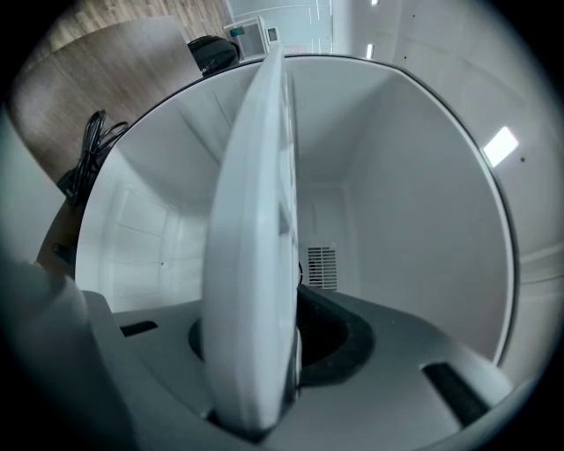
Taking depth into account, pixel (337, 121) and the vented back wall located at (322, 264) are 203 millimeters apart.
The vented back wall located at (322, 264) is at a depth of 209 millimeters.
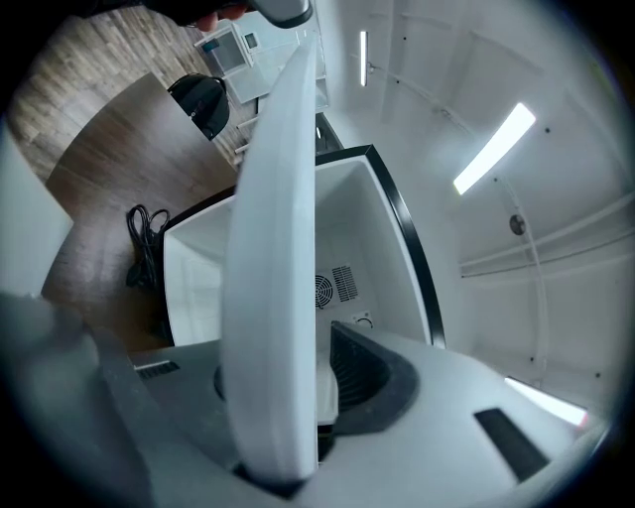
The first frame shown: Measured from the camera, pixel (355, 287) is 191 millimeters away.
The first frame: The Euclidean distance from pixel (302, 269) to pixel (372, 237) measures 119 millimeters.
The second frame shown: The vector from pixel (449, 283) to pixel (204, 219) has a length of 3162 millimeters.
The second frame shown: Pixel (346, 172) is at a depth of 223 millimeters.
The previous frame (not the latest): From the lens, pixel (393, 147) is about 113 millimeters away.
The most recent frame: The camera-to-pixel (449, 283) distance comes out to 2103 millimeters.
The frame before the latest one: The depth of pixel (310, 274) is 206 millimeters.
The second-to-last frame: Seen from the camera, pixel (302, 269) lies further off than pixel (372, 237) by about 35 millimeters.
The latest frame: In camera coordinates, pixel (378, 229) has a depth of 230 millimeters.
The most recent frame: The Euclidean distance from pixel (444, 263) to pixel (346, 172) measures 2922 millimeters.
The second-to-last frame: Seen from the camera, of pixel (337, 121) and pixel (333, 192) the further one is pixel (333, 192).
